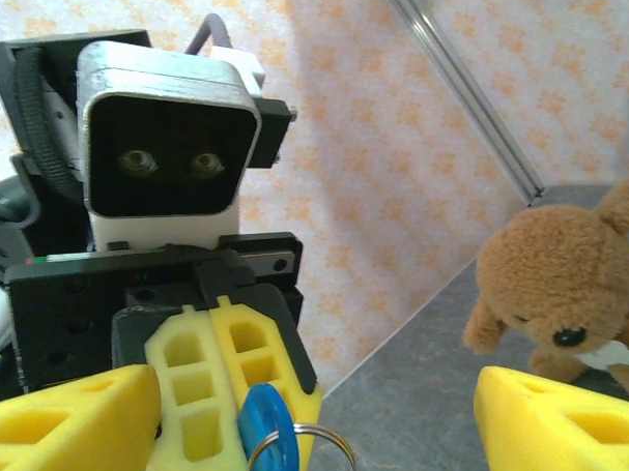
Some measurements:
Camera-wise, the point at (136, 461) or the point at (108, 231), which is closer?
point at (136, 461)
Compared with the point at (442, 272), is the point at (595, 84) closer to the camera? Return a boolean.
True
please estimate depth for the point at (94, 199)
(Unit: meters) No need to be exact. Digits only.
0.11
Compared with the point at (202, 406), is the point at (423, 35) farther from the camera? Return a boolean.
True
